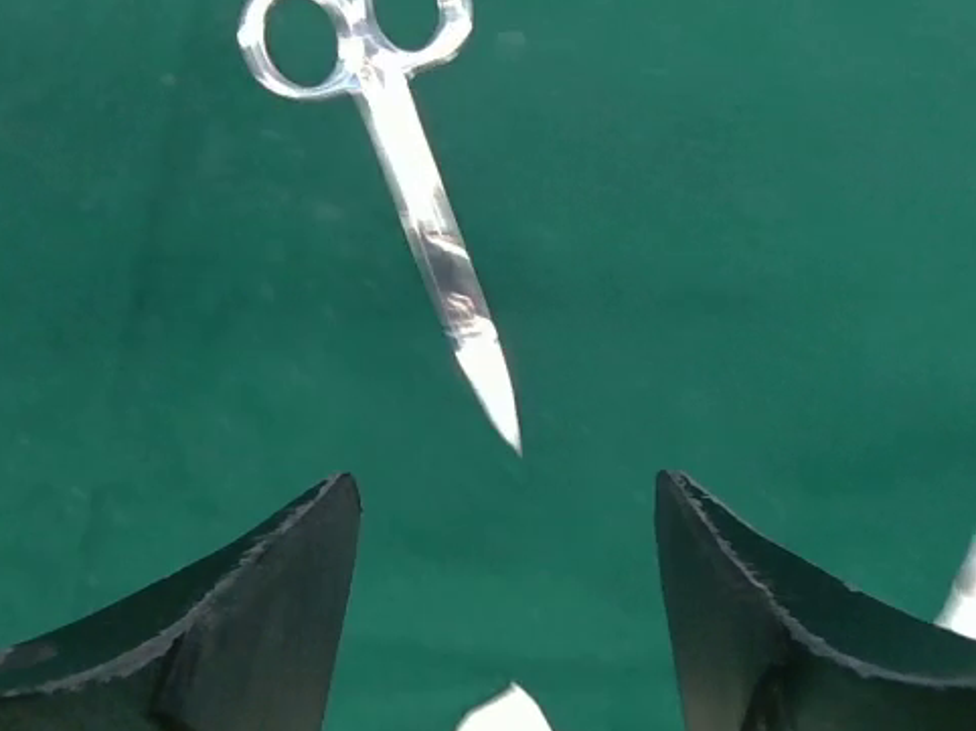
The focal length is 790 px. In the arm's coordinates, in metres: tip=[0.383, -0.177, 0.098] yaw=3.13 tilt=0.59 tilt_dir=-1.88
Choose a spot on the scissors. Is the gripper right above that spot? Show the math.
Scissors: at (373, 69)
Spot straight below the gripper: (464, 361)
Offset right in the picture ≈ -0.022 m
Offset up in the picture ≈ 0.078 m
Picture right, in the arm's axes = (cos(yaw), sin(yaw)) = (cos(3.13), sin(3.13)) = (-1.000, 0.012)
Picture up, in the arm's axes = (-sin(yaw), cos(yaw)) = (-0.012, -1.000)
Move = offset right · picture right + offset up · picture up = -0.022 · (-1.000, 0.012) + 0.078 · (-0.012, -1.000) = (0.021, -0.078) m
New position = tip + move = (0.383, -0.177) + (0.021, -0.078) = (0.404, -0.255) m
Length of the move = √(0.021² + (-0.078)²) = 0.081 m
Lined up (within 0.02 m)? 0.081 ≥ 0.02, so no
